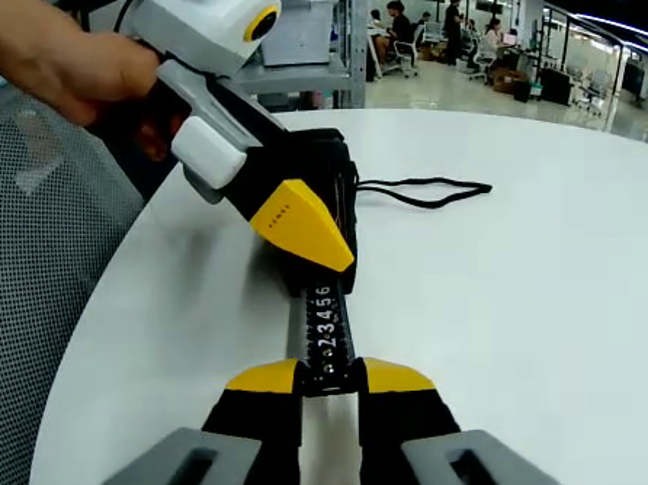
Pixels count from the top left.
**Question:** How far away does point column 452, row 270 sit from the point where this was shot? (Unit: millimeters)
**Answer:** Looks like 205 millimeters.

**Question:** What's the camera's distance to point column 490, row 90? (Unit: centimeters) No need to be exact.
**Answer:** About 356 centimeters from the camera.

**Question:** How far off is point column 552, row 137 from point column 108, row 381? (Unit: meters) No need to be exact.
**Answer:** Roughly 0.67 meters in a straight line.

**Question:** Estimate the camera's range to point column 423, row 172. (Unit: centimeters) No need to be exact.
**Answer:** It's roughly 31 centimeters from the lens.

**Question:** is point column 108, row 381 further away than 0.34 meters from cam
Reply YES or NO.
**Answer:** NO.

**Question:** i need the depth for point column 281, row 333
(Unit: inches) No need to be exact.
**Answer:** Its depth is about 7 inches.

